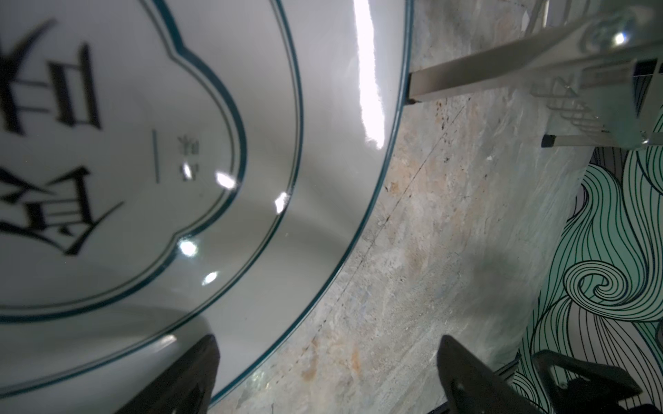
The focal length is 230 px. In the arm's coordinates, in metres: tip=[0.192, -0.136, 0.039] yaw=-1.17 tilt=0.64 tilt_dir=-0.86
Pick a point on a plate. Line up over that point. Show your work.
Plate: pixel (201, 122)
Spot straight below the gripper: (285, 300)
Error right in the picture: about -0.030 m
Error up in the picture: about 0.080 m
Picture right, in the arm's axes = (cos(yaw), sin(yaw)) = (cos(-1.17), sin(-1.17)) = (0.390, -0.921)
Picture up, in the arm's axes = (-sin(yaw), cos(yaw)) = (0.921, 0.390)
Move = error right * picture right + error up * picture up = -0.030 * (0.390, -0.921) + 0.080 * (0.921, 0.390) = (0.062, 0.059) m
New position = tip + move = (0.192, -0.136) + (0.062, 0.059) = (0.254, -0.077) m
Distance to move = sqrt(0.062^2 + 0.059^2) = 0.086 m
Lined up before the move (within 0.02 m)? 0.086 >= 0.02, so no
